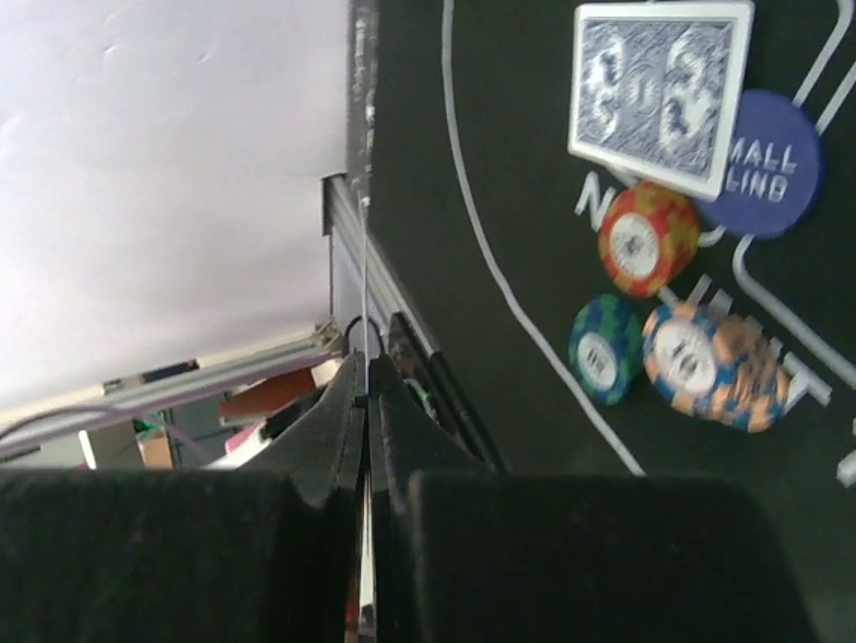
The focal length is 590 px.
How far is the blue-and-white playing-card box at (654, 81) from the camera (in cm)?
21.2
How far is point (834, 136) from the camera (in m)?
0.169
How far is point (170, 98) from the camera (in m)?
0.569
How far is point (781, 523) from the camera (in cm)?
21.9
